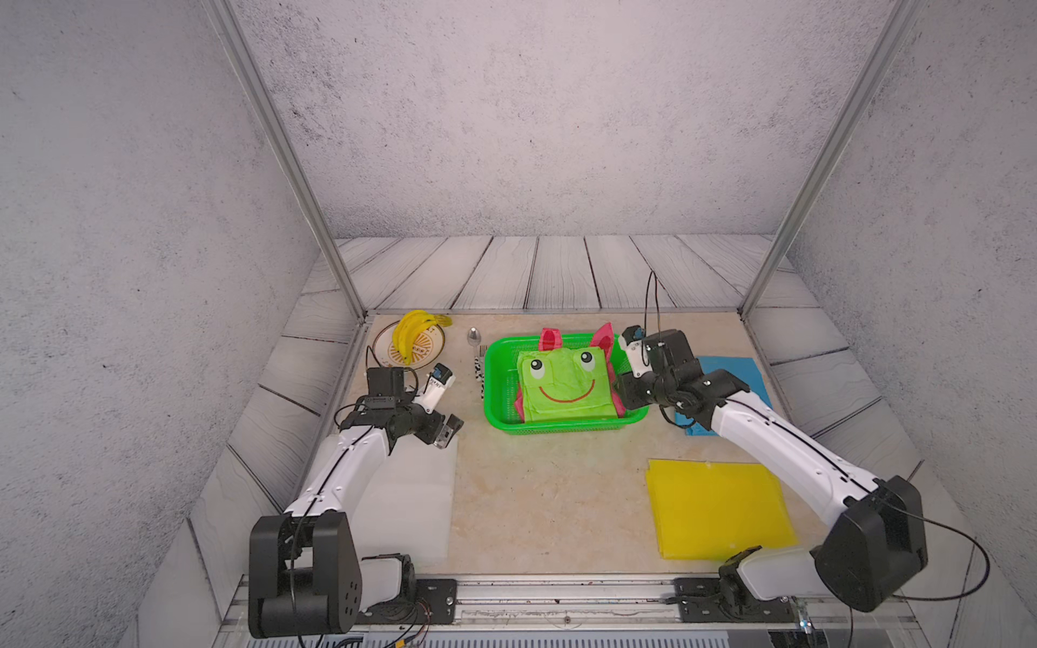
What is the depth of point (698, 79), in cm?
80.9
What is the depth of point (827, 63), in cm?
78.7
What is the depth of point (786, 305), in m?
1.086
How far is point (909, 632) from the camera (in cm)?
72.0
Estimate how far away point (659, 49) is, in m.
0.771
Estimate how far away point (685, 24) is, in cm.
74.2
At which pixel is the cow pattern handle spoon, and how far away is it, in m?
(475, 337), 1.159 m
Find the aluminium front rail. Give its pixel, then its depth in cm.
(626, 600), 75.7 cm
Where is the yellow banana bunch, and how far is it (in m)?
(412, 323), 1.123 m
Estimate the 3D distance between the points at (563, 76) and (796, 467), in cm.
78.2
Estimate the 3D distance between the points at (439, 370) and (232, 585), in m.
0.545
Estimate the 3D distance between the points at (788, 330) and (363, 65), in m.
1.289
